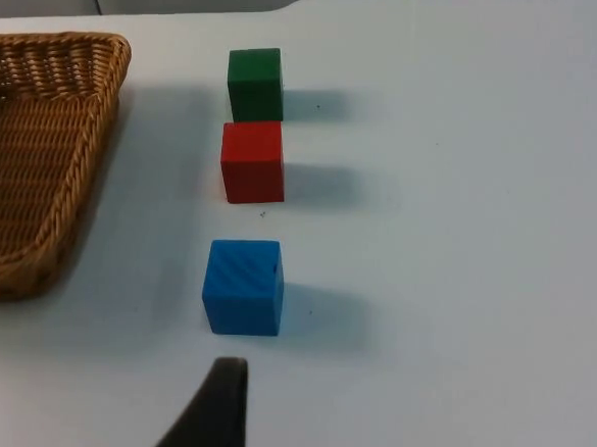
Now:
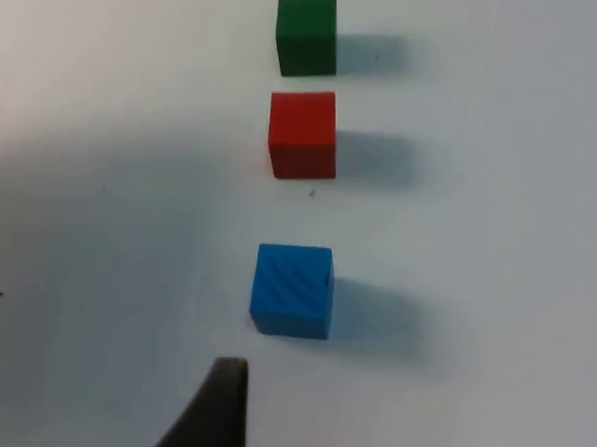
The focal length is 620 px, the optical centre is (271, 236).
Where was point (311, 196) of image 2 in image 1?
[262, 216]
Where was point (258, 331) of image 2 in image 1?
[211, 330]
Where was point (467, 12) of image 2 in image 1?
[398, 74]
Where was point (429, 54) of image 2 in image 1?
[366, 105]
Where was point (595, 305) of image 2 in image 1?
[528, 297]
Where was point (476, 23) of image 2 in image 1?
[405, 82]
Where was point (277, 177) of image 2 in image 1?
[229, 201]
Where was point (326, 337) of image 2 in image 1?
[276, 333]
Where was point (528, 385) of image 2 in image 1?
[471, 367]
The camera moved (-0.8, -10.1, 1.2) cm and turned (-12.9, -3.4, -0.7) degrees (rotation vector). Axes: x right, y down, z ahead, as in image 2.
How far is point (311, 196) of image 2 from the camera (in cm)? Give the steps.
In image 1: (262, 216)
Lens distortion: small
Without the rotation = (262, 216) rotated by (12.9, 3.4, 0.7) degrees = (300, 73)
Disparity in y = 73 - 196 = -123 px
Pixels from centre = 73 - 236 = -163 px
Depth = (focal length * move down - pixels from centre * move ahead) / disparity = (620 * (-10.1) - (-163) * 1.2) / (-123) = (-6262 - (-195.6)) / (-123) = -6066.4 / (-123) = 49.3 cm
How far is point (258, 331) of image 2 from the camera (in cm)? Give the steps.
In image 1: (211, 330)
Lens distortion: small
Without the rotation = (211, 330) rotated by (12.9, 3.4, 0.7) degrees = (248, 189)
Disparity in y = 189 - 331 = -142 px
Pixels from centre = 189 - 236 = -47 px
Depth = (focal length * move down - pixels from centre * move ahead) / disparity = (620 * (-10.1) - (-47) * 1.2) / (-142) = (-6262 - (-56.4)) / (-142) = -6205.6 / (-142) = 43.7 cm
